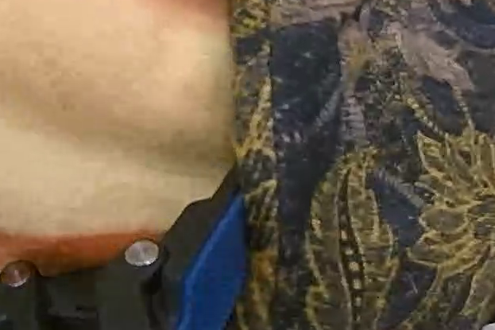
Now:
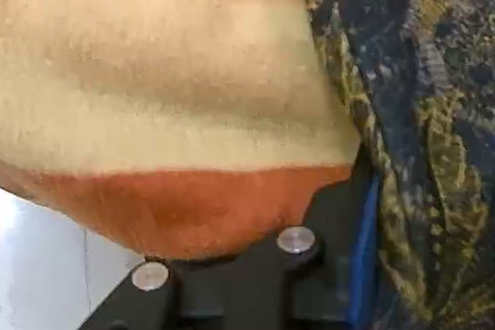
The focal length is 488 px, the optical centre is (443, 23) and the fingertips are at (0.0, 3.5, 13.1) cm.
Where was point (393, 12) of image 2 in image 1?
[320, 75]
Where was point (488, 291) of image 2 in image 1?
out of view
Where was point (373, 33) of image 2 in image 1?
[297, 93]
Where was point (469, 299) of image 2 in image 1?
out of view
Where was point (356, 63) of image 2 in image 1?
[273, 115]
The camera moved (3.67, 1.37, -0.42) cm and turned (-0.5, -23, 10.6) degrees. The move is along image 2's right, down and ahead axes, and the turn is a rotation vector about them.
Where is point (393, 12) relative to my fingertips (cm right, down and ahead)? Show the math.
Same point in image 1: (320, 75)
Lens distortion: small
Corrected for the turn = (320, 75) rotated by (0.5, 23, -10.6) degrees = (529, 73)
Disparity in x = 529 - 393 = 136 px
Pixels from centre = 529 - 443 = 86 px
Depth = (focal length × move right - pixels from centre × move ahead) / disparity = (488 × 3.67 - 86 × (-0.42)) / 136 = (1790.96 - (-36.12)) / 136 = 1827.08 / 136 = 13.4 cm
Right of the camera = (x - centre x) × depth / focal length = (393 - 443) × 13.4 / 488 = -1.4 cm
Down from the camera = (y - centre y) × depth / focal length = (12 - 23) × 13.4 / 488 = -0.3 cm
From the fingertips = (right, down, depth) - fingertips = (-1.4, -0.3, 13.4) - (0.0, 3.5, 13.1) = (-1.4, -3.8, 0.3) cm
Is that point where the fingertips would close? no
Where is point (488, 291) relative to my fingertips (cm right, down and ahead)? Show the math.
Same point in image 1: out of view, so can't triangulate
Depth by eye ≈ 11.4 cm
Right of the camera ≈ 1.2 cm
Down from the camera ≈ 7.0 cm
From the fingertips = (right, down, depth) - fingertips = (1.2, 7.0, 11.4) - (0.0, 3.5, 13.1) = (1.2, 3.5, -1.7) cm
Is that point where the fingertips would close? no
